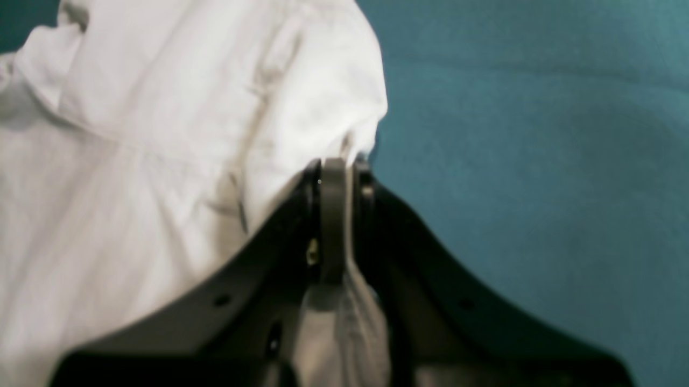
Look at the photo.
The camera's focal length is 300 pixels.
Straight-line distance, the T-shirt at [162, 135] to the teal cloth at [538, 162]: 0.19 m.
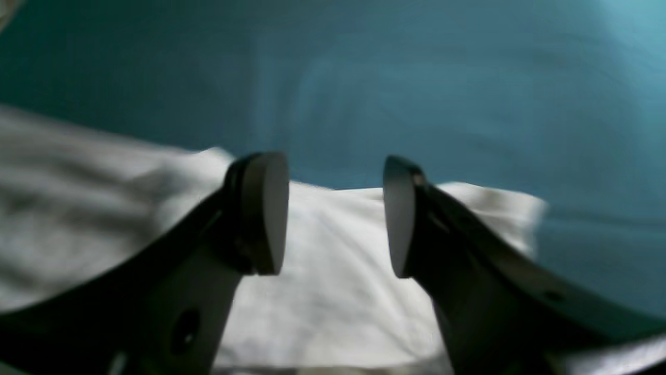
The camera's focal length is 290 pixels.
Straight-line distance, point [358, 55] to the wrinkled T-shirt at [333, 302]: 0.28 m.
